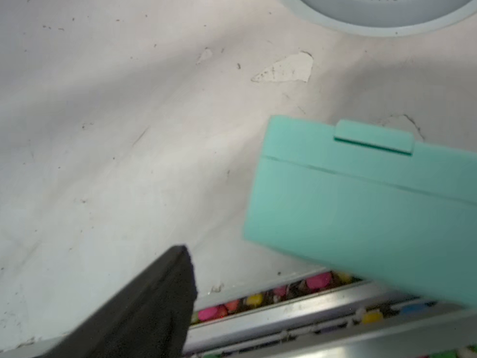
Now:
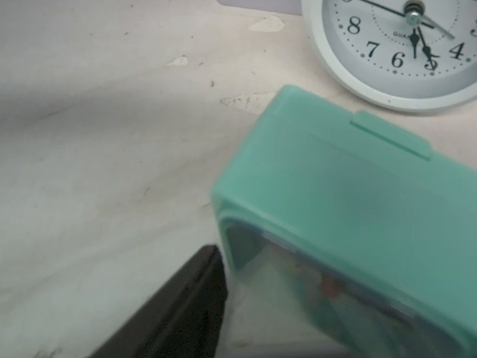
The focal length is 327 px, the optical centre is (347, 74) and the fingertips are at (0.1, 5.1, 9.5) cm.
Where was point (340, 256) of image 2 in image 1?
[349, 266]
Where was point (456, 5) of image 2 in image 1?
out of view
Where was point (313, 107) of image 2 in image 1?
[297, 132]
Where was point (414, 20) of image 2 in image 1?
out of view
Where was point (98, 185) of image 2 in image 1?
[195, 178]
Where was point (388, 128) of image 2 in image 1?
[370, 133]
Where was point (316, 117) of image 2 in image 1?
[302, 143]
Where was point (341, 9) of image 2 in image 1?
out of view
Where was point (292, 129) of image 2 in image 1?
[289, 162]
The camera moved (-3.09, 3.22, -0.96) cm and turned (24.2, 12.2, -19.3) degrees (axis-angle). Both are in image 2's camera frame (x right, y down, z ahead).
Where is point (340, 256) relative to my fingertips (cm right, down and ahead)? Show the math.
Match in image 1: (349, 266)
Lens distortion: small
With the camera's turn undone = (349, 266) rotated by (-24.2, -12.2, 19.3) degrees = (128, 521)
Shift in y = 521 - 256 = 265 px
Pixels from centre = 521 - 74 = 447 px
Depth = (focal length · move down - pixels from centre · move ahead) / shift = (327 · 3.22 - 447 · (-0.96)) / 265 = (1052.94 - (-429.12)) / 265 = 1482.06 / 265 = 5.6 cm
Right of the camera ≈ -0.1 cm
Down from the camera ≈ 2.9 cm
Offset = (right, down, depth) - fingertips = (-0.1, 2.9, 5.6) - (0.1, 5.1, 9.5) = (-0.2, -2.2, -3.9) cm
Between the fingers? no
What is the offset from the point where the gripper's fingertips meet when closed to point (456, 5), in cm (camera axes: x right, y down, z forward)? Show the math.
Match in image 1: out of view, so can't triangulate
Depth ≈ 11.7 cm
Right of the camera ≈ 3.9 cm
Down from the camera ≈ -2.3 cm
Offset = (right, down, depth) - fingertips = (3.9, -2.3, 11.7) - (0.1, 5.1, 9.5) = (3.8, -7.4, 2.2) cm
Between the fingers? no
